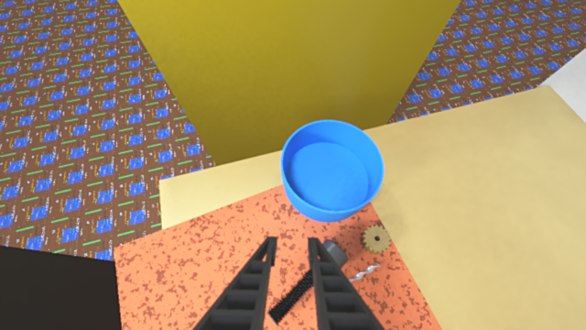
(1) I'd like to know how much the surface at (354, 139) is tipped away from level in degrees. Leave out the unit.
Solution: 88
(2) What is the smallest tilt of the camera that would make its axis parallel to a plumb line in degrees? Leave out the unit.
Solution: 26
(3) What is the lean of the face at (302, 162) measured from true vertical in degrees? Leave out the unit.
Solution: 90
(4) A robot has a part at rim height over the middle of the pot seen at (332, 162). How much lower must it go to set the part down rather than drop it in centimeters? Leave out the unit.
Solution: 5.5
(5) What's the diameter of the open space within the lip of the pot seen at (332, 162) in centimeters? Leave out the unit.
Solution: 13.3
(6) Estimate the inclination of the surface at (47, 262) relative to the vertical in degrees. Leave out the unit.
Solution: 0
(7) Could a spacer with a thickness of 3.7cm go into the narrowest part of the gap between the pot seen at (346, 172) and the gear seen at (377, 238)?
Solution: no
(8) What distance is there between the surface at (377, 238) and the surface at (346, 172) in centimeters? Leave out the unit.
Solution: 10.6
